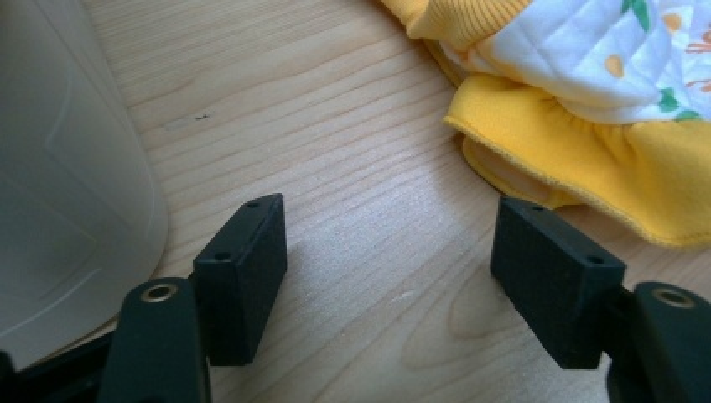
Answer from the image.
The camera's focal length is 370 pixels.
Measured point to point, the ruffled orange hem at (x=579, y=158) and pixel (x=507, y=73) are 33 mm apart.
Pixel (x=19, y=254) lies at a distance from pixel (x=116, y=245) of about 20 mm.
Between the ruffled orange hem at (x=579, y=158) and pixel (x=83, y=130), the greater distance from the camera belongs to the ruffled orange hem at (x=579, y=158).
